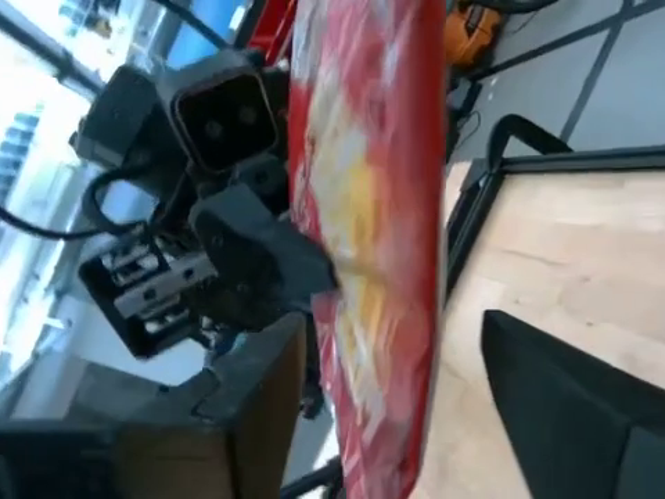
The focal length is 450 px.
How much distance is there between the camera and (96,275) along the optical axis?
201 millimetres

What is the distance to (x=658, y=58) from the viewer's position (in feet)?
5.06

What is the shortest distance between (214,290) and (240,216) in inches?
1.78

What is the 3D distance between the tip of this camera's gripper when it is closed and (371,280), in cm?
1.6

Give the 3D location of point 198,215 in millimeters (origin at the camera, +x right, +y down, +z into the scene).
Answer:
(-56, -14, 189)

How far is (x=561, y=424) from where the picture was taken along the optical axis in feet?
0.23

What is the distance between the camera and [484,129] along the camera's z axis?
2514 millimetres

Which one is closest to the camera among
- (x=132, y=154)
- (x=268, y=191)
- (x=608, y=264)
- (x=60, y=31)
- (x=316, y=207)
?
(x=316, y=207)

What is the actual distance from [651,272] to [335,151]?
15.56 inches

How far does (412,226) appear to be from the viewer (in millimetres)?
100

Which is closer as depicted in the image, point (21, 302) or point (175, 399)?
point (175, 399)

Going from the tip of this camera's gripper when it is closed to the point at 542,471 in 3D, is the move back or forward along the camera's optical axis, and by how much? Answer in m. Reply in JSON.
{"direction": "back", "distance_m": 0.031}

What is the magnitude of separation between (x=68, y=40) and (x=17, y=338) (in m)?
2.63

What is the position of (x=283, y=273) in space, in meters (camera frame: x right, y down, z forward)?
(-0.019, 0.010, 0.179)

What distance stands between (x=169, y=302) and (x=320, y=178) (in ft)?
0.37

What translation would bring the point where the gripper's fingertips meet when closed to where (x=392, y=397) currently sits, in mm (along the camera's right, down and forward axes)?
(1, 18, 4)

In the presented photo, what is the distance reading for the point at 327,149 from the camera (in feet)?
0.45

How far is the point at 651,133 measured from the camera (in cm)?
144.2

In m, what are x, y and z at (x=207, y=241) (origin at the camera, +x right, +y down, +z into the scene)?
(-0.053, -0.003, 0.193)

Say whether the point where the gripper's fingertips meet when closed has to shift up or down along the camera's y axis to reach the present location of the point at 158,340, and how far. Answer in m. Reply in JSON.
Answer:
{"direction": "down", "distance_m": 0.025}

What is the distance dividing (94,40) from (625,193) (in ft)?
13.45

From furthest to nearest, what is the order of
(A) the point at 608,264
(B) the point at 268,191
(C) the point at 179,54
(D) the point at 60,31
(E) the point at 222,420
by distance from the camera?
1. (C) the point at 179,54
2. (D) the point at 60,31
3. (A) the point at 608,264
4. (B) the point at 268,191
5. (E) the point at 222,420

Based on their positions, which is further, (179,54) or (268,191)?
(179,54)

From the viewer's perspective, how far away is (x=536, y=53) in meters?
2.32

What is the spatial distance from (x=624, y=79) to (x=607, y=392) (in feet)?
6.71

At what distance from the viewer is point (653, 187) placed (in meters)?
0.43
